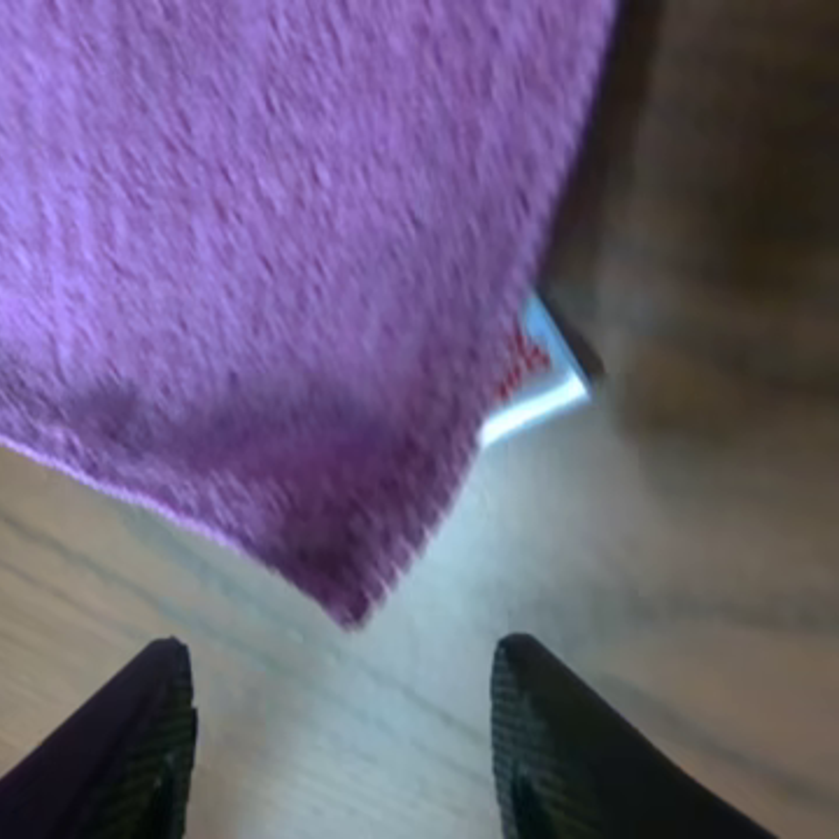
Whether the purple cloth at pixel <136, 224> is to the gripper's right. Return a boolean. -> false
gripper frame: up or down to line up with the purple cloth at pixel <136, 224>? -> up
